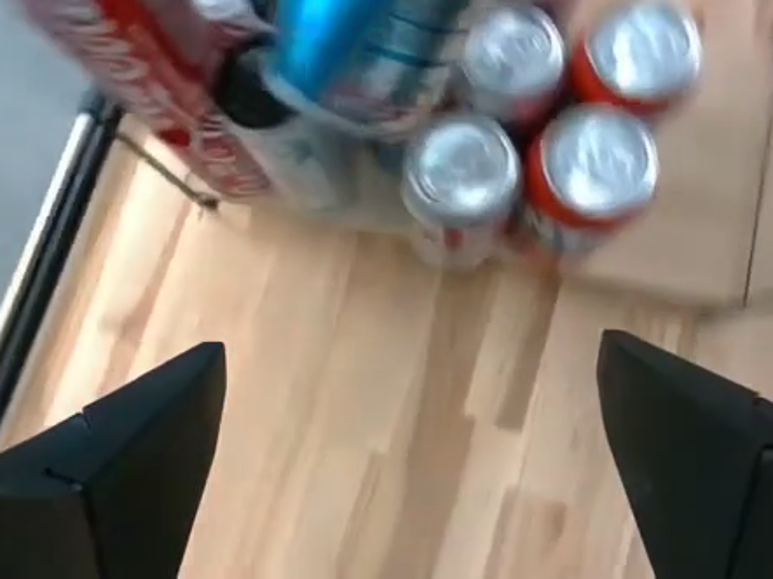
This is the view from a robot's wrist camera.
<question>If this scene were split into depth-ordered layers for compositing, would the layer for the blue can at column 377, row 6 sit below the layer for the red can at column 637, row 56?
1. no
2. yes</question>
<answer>1.</answer>
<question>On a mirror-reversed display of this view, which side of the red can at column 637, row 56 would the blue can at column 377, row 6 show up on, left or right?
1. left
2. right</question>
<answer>2.</answer>
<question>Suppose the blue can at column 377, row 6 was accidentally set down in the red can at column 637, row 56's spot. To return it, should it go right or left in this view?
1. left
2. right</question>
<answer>1.</answer>
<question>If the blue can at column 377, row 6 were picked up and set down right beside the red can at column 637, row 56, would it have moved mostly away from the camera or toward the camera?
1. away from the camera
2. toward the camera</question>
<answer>1.</answer>
